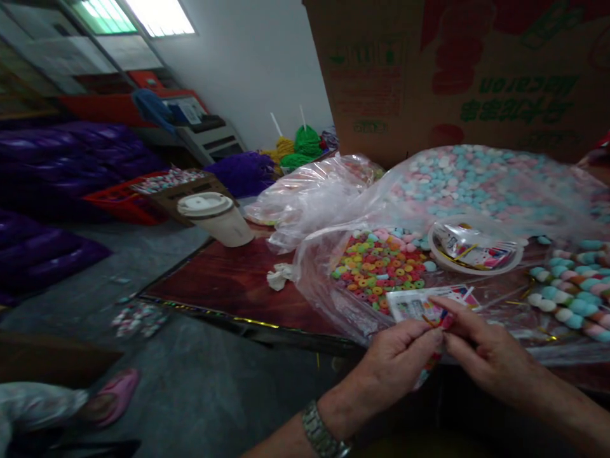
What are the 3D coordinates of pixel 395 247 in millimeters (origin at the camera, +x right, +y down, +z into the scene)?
(184, 53, 389)

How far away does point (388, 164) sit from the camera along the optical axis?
63.9cm

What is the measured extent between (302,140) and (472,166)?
175.1 centimetres

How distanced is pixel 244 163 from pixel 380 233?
79.83 inches

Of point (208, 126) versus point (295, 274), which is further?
point (208, 126)

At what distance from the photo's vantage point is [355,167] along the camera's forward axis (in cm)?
61.2

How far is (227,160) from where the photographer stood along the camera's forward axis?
2361 millimetres

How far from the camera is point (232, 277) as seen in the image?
471 millimetres

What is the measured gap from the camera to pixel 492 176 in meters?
0.373

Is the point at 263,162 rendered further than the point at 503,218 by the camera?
Yes

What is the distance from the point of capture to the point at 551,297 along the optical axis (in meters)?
0.210

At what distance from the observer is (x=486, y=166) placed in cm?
38.6

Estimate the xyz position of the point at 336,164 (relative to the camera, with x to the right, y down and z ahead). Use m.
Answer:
(0.097, -0.262, 0.623)

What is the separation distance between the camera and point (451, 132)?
46.4 centimetres

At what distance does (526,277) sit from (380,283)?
0.906 feet

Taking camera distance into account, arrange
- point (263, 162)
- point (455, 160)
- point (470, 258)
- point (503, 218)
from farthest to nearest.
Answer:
point (263, 162) > point (455, 160) > point (503, 218) > point (470, 258)

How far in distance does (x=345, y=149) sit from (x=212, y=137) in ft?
6.825

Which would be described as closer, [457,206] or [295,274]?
[295,274]

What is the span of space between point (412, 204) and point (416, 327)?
0.350 metres

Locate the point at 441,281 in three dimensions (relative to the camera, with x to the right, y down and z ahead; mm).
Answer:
(244, 129, 319)

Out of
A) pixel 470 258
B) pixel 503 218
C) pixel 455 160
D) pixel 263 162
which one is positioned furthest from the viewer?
pixel 263 162

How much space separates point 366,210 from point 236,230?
0.284 metres

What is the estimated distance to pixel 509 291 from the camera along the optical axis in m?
0.263
